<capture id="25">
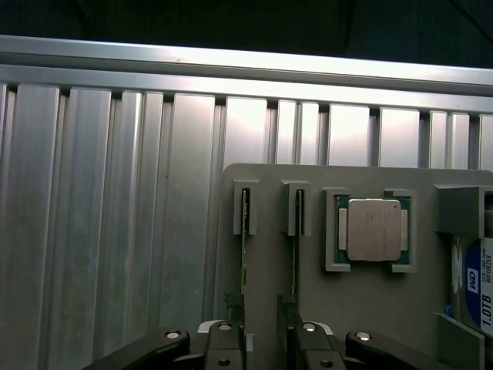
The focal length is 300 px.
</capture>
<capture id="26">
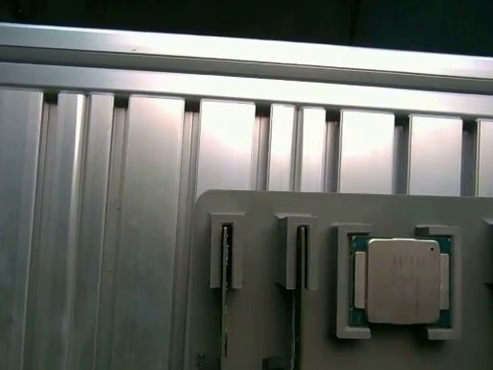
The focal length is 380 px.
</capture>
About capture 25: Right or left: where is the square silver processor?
right
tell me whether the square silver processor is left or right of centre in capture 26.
right
